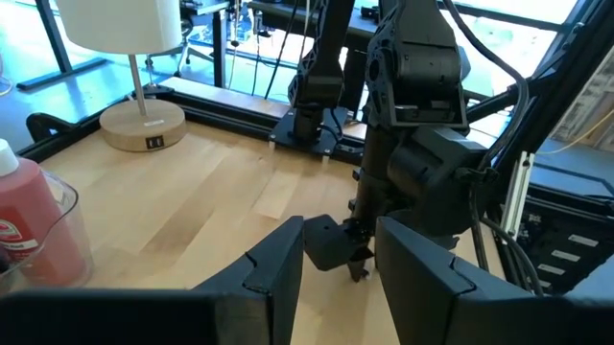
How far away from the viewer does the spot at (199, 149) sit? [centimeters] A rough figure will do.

56 cm

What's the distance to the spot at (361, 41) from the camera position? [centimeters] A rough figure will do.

88 cm

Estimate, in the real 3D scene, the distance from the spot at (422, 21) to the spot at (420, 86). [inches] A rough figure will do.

2 in

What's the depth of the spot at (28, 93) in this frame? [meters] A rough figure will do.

2.18 m

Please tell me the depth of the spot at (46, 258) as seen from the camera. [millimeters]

292 mm

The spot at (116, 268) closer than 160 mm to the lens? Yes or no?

No

